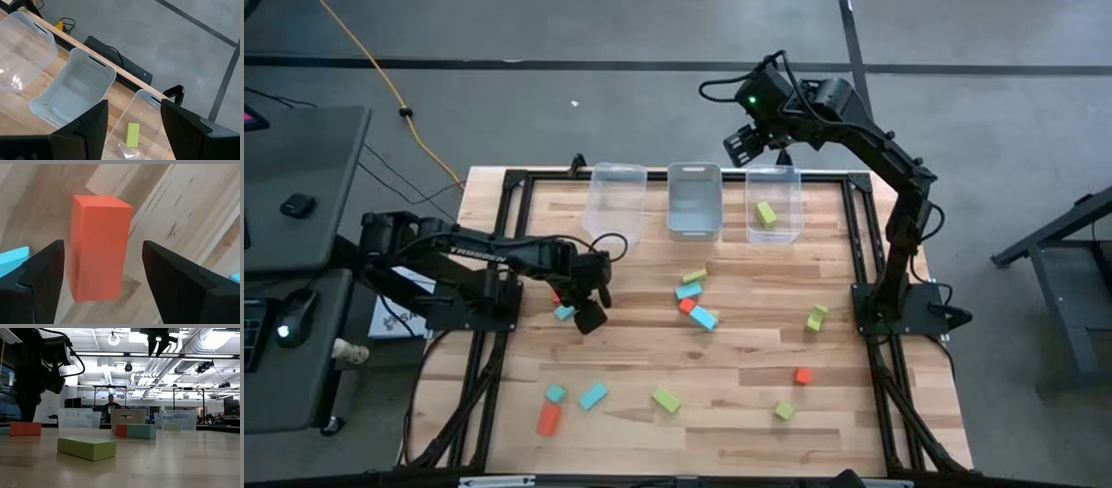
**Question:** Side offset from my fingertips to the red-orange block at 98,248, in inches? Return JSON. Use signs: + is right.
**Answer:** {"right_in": -0.2}

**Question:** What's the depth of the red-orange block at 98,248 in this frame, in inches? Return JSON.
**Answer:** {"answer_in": 4.0}

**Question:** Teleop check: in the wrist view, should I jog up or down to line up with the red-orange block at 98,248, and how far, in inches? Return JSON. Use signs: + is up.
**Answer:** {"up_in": 0.2}

